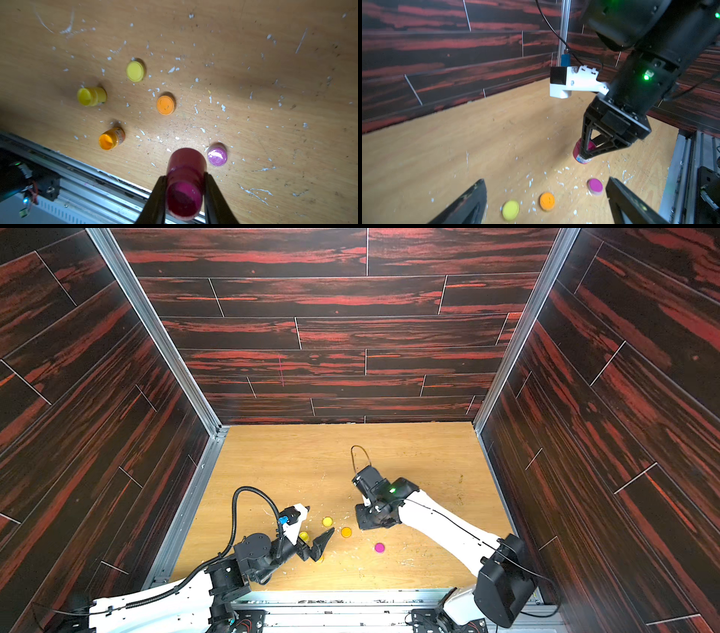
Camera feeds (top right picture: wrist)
1. Width of the orange lid at pixel (546, 201) please. Measure in centimetres. Answer in a sentence.
I'd estimate 3.3 cm.
